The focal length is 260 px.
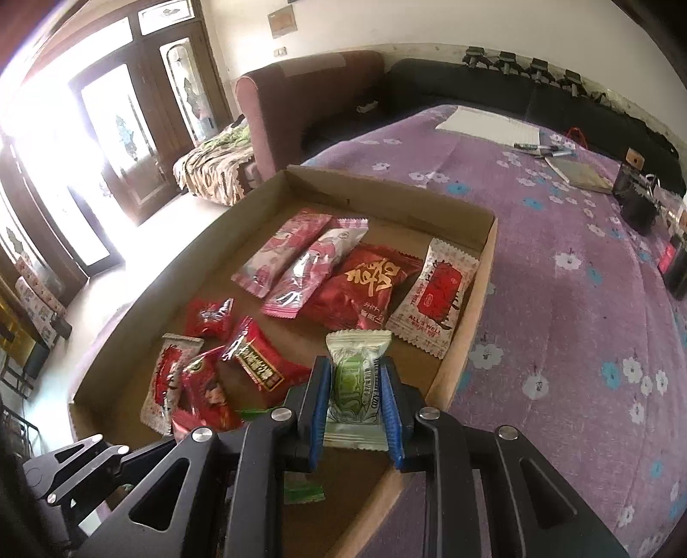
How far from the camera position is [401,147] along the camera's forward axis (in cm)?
32.3

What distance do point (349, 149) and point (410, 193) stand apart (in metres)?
0.183

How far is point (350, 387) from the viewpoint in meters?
0.115

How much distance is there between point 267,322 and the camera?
6.81 inches

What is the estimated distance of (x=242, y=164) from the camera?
134.8cm

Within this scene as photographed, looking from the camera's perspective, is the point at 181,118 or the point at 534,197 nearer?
the point at 534,197

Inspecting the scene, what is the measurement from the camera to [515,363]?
0.449 feet

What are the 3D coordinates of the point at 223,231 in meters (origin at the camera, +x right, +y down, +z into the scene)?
(-0.113, -0.057, 0.212)

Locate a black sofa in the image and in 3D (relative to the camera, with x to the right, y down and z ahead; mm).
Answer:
(451, 82), at (545, -1149, 1001)

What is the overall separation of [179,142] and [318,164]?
2.903 meters

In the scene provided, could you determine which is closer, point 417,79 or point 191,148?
point 417,79

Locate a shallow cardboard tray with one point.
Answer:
(468, 301)

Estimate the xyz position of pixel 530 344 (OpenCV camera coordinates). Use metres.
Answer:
(0.117, 0.032, 0.142)

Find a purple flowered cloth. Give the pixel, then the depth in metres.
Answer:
(558, 301), 0.155 metres

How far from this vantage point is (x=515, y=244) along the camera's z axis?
19.5 centimetres

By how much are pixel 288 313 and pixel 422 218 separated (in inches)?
5.11

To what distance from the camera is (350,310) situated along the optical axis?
0.502 feet

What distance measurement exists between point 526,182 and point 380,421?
323mm

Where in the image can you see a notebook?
[584, 172]

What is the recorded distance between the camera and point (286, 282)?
0.179 meters

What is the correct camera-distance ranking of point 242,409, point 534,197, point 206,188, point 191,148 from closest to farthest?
point 242,409
point 534,197
point 206,188
point 191,148
